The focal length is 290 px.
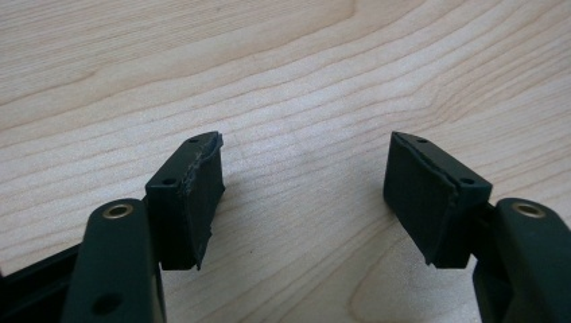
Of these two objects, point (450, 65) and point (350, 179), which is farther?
point (450, 65)

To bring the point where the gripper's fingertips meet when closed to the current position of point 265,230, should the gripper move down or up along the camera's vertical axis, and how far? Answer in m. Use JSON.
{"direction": "down", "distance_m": 0.022}

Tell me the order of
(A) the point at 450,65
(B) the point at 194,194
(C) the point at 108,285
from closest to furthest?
(C) the point at 108,285 → (B) the point at 194,194 → (A) the point at 450,65

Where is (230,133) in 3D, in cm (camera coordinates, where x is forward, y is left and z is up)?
(11.7, 2.2, 1.1)

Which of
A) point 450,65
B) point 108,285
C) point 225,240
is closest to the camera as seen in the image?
point 108,285

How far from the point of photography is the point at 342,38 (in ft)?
0.46

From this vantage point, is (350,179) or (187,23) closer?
(350,179)

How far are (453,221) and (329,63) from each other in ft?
0.29

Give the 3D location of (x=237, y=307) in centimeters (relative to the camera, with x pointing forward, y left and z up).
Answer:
(9.0, 1.5, -4.5)

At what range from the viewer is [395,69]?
13.3cm

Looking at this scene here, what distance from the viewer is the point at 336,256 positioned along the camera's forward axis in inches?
3.82

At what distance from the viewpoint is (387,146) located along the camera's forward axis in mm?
116

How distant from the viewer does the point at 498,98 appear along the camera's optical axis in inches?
4.98

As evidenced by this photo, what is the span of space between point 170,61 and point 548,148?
0.538ft

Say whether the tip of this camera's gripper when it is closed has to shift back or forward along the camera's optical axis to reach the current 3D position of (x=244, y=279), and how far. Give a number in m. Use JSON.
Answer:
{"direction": "back", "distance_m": 0.018}

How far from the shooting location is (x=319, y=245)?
98 millimetres

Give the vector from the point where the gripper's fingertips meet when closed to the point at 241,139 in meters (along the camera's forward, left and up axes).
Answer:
(0.004, 0.027, 0.011)

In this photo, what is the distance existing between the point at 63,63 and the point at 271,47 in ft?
0.31

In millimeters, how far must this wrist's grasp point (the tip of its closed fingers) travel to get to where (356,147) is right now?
20

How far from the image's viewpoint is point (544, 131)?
0.392ft

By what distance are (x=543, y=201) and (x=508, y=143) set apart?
2.5cm

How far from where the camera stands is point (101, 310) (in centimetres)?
4.6

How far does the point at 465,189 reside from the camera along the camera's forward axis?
0.07 metres

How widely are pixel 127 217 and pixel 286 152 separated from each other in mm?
63

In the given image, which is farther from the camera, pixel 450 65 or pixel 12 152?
pixel 450 65

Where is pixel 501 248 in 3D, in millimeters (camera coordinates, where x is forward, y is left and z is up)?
(61, -46, -18)

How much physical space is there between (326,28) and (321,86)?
3.7cm
